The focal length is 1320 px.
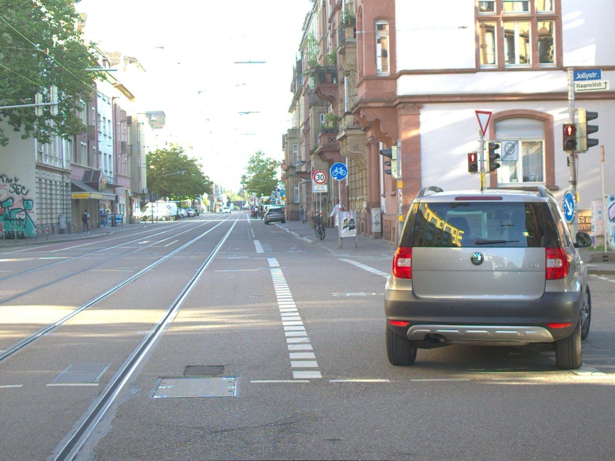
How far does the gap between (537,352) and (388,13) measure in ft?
108

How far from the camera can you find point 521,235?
1140 centimetres

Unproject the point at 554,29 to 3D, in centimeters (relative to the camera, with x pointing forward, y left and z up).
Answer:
(4770, -894, 725)

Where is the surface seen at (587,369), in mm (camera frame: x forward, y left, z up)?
(11620, -2459, -1216)

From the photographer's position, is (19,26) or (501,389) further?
(19,26)

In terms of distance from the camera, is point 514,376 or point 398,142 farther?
point 398,142

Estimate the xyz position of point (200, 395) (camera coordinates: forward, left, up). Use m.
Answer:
(10.60, 0.86, -1.32)

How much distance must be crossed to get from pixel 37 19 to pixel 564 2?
32379 mm

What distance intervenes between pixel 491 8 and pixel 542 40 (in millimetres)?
1961

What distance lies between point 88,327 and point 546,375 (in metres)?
7.09

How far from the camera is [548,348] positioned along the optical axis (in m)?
11.7

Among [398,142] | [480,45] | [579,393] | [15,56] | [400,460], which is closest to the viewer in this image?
[400,460]

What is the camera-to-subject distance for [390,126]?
46.0 meters

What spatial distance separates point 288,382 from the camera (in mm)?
11389

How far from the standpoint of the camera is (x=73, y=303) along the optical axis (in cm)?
2154

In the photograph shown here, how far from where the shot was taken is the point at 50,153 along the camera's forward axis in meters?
78.1

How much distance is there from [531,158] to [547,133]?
18.0ft

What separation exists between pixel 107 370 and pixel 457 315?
10.9 feet

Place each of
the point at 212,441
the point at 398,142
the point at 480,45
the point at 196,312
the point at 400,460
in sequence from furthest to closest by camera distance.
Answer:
the point at 398,142
the point at 480,45
the point at 196,312
the point at 212,441
the point at 400,460

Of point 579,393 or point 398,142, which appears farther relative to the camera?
point 398,142

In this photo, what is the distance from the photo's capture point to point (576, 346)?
1154 cm

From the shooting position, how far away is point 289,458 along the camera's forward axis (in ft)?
26.7

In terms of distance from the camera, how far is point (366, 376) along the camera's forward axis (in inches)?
463
